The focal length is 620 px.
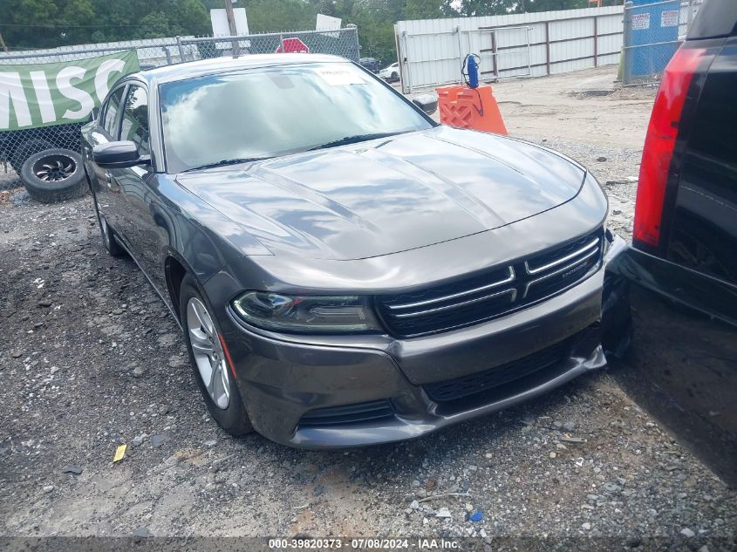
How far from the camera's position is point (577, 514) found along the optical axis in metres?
2.20

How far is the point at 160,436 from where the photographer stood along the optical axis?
3.01 metres

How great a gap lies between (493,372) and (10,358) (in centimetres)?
329

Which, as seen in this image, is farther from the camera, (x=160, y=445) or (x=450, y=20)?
(x=450, y=20)

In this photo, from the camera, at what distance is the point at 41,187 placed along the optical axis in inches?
338

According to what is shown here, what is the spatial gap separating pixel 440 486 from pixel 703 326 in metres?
1.26

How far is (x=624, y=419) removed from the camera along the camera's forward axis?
8.80ft

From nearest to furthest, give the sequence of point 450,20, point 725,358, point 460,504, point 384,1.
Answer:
point 725,358 → point 460,504 → point 450,20 → point 384,1

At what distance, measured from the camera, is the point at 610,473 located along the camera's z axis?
238 cm

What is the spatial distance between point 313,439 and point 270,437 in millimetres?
218

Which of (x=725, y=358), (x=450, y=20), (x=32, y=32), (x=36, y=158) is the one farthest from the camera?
(x=32, y=32)

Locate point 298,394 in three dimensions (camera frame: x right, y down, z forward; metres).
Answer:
(-0.26, 0.43, 2.26)

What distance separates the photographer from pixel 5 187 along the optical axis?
1021 cm

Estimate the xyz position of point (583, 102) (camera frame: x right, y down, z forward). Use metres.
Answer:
(4.85, -3.92, 13.96)

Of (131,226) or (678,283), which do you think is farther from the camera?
(131,226)

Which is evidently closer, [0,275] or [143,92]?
[143,92]

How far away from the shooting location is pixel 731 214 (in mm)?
1466

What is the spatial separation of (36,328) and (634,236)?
4198 mm

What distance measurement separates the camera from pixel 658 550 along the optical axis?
2.01 m

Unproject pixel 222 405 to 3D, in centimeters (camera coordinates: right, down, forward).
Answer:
(-66, 59, 280)

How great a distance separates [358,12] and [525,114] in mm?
59812

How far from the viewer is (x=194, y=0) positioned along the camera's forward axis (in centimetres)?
6825

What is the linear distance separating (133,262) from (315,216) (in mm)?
3662
